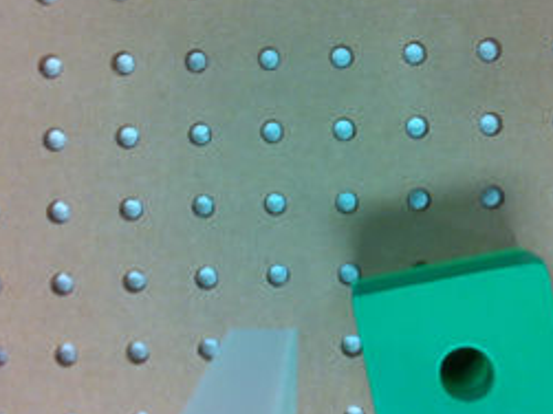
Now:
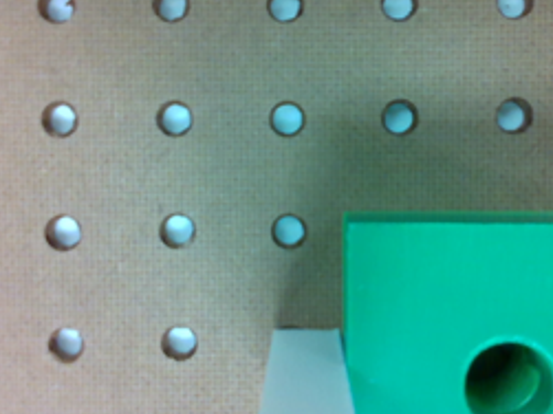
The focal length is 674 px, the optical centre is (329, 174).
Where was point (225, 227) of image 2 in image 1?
[308, 273]
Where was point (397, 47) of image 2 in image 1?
[416, 155]
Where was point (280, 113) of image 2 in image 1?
[342, 197]
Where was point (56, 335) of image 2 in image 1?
[202, 343]
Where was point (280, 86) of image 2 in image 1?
[342, 182]
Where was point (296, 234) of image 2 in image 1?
[353, 275]
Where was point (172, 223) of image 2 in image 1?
[274, 270]
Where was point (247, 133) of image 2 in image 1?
[321, 212]
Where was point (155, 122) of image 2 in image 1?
[262, 206]
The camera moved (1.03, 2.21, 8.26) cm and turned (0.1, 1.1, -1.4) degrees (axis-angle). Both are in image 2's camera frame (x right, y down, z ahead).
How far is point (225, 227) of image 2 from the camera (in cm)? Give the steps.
Same point in image 1: (308, 273)
Lens distortion: small
Corrected for the turn = (308, 273) rotated by (-0.1, -1.1, 1.4) degrees = (293, 274)
Shift in x = 293 - 225 = 68 px
Pixels from centre = 293 - 329 = -36 px
Depth = (focal length * move right - pixels from centre * move ahead) / shift = (674 * 1.03 - (-36) * 8.26) / 68 = (694.22 - (-297.36)) / 68 = 991.58 / 68 = 14.6 cm
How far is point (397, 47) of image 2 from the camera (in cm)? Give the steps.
Same point in image 1: (416, 155)
Lens distortion: small
Corrected for the turn = (416, 155) rotated by (-0.1, -1.1, 1.4) degrees = (403, 158)
Shift in y = 158 - 47 = 111 px
Pixels from centre = 158 - 174 = -16 px
Depth = (focal length * move down - pixels from centre * move ahead) / shift = (674 * 2.21 - (-16) * 8.26) / 111 = (1489.54 - (-132.16)) / 111 = 1621.7 / 111 = 14.6 cm
